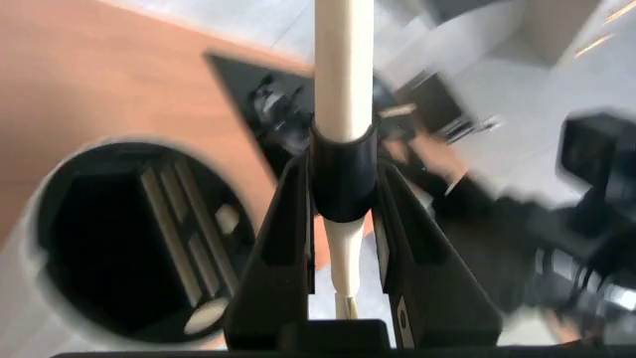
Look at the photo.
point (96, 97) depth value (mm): 425
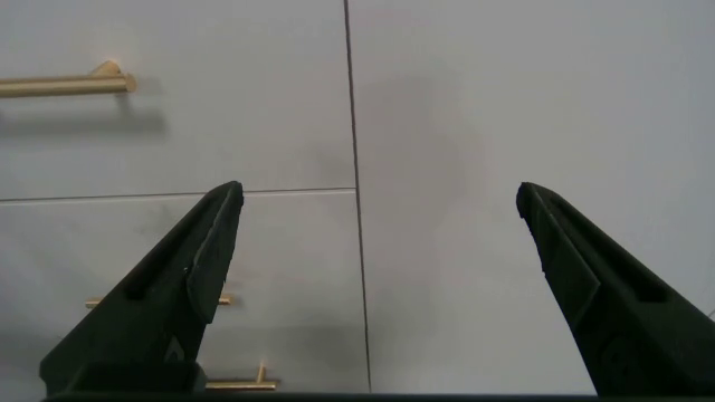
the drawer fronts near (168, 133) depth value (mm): 292
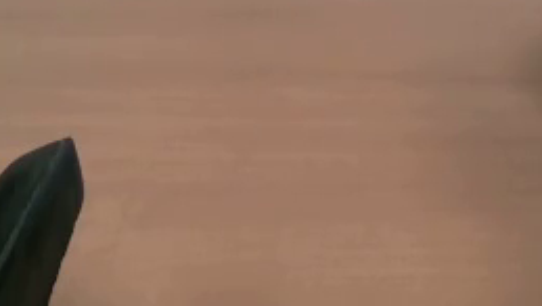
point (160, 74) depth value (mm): 561
